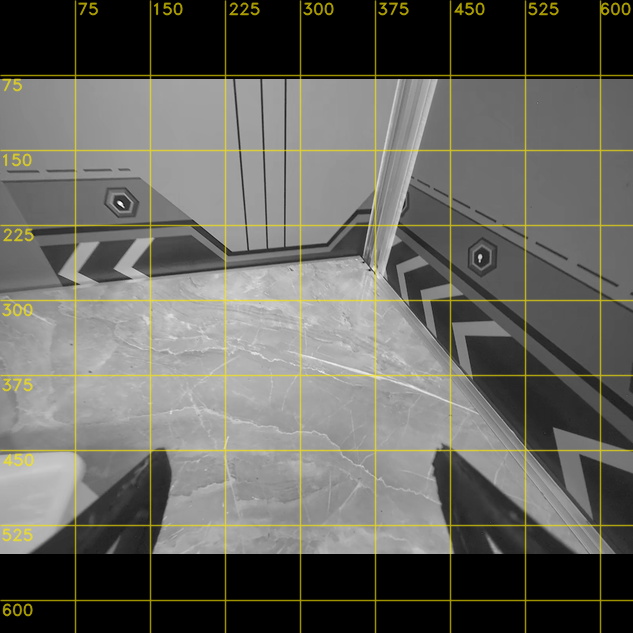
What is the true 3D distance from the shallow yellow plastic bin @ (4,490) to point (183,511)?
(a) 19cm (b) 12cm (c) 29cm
b

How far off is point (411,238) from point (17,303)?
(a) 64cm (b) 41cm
a

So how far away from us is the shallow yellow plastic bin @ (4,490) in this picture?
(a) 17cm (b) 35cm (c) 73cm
a

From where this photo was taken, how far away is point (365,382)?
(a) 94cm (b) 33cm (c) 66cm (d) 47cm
b

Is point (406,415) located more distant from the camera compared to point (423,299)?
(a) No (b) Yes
a

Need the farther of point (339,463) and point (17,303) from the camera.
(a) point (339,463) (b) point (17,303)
b

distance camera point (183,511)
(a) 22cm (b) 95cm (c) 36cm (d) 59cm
a

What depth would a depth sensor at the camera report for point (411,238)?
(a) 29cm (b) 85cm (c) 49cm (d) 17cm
c

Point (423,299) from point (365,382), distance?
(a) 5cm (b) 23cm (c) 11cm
b

